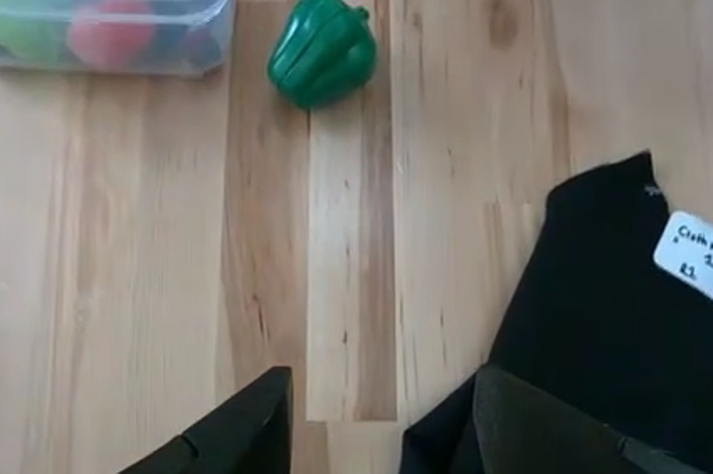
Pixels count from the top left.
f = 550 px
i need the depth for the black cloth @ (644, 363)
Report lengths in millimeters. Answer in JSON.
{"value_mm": 262}

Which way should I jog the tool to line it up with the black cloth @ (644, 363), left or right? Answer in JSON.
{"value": "right"}

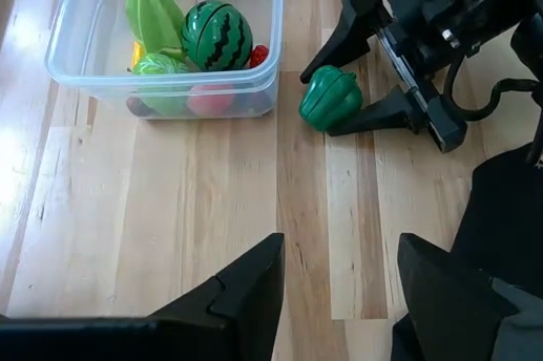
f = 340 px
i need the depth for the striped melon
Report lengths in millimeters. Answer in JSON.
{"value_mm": 279}

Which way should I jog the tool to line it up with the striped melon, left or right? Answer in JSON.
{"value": "left"}

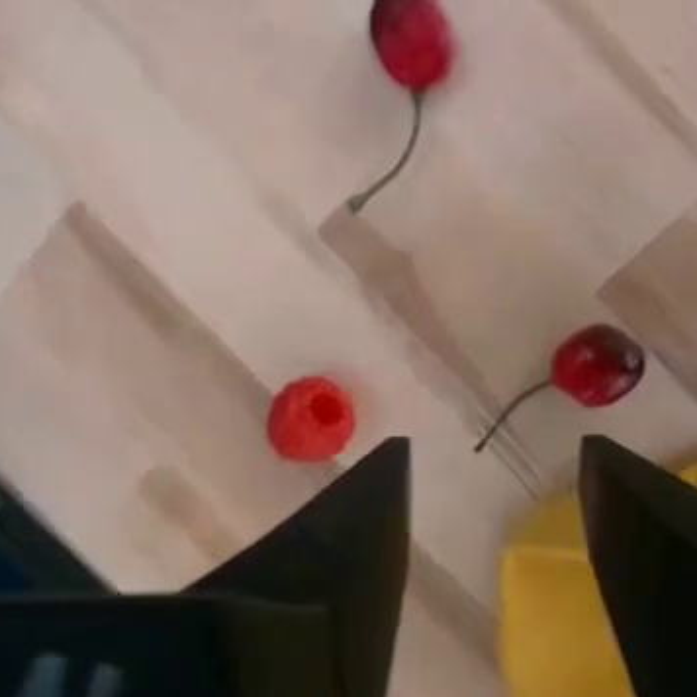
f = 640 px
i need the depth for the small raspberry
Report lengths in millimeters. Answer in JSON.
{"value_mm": 167}

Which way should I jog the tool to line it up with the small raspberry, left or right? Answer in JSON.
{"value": "left"}

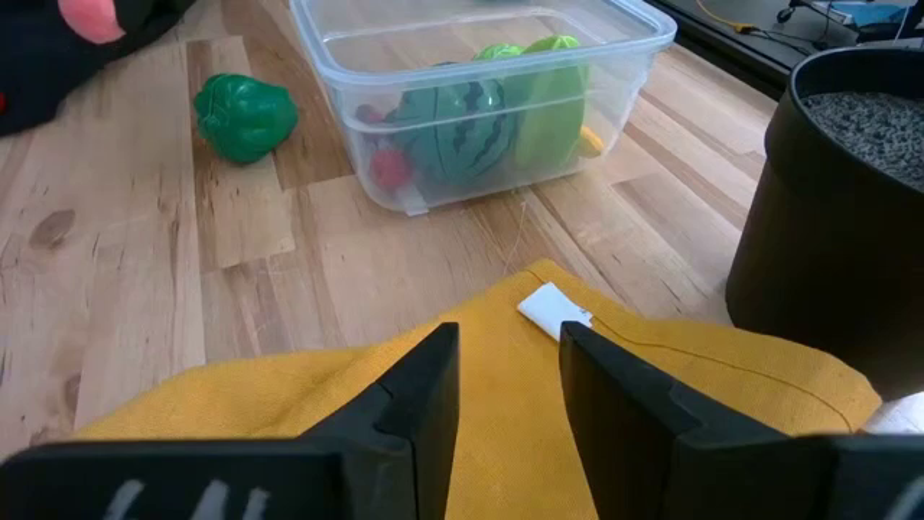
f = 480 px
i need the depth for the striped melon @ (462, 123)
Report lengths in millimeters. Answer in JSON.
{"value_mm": 217}

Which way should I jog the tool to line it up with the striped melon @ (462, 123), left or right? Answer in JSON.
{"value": "left"}

